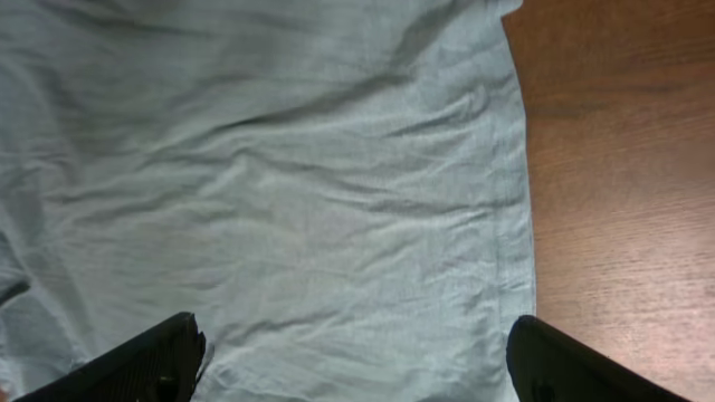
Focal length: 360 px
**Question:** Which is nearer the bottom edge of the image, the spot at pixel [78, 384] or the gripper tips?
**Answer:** The spot at pixel [78, 384] is closer to the bottom edge than the gripper tips.

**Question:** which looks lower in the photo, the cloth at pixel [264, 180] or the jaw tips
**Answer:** In the photo, the jaw tips appear lower than the cloth at pixel [264, 180].

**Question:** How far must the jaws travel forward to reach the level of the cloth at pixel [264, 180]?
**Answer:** Close to 20.7 cm.

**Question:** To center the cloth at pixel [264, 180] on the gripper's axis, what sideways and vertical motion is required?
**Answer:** It's 7.6 cm to the left and 3.9 cm down.

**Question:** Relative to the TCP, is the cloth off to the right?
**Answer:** no

